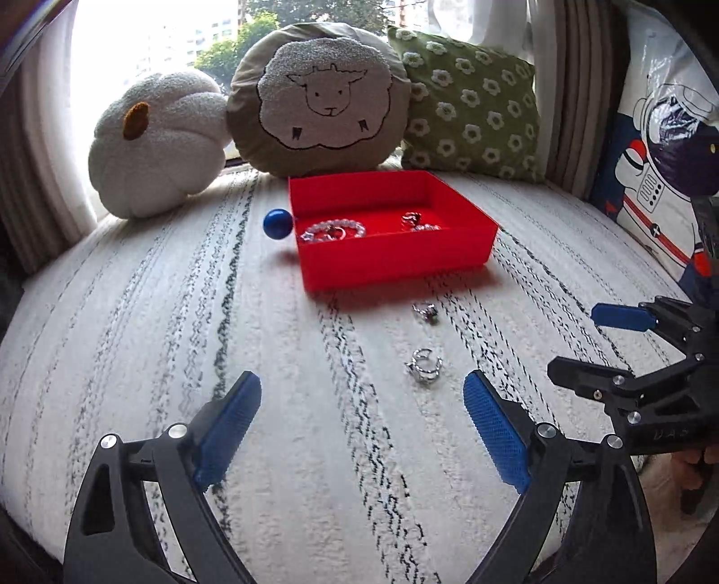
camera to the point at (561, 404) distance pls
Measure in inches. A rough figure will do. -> 6 in.
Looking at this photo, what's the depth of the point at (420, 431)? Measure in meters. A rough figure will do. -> 0.16 m.
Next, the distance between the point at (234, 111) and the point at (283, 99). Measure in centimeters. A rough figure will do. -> 10 cm.
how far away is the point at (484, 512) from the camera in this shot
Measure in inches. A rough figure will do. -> 4 in.
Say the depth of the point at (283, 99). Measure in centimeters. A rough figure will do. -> 37 cm.
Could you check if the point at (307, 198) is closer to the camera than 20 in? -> Yes.
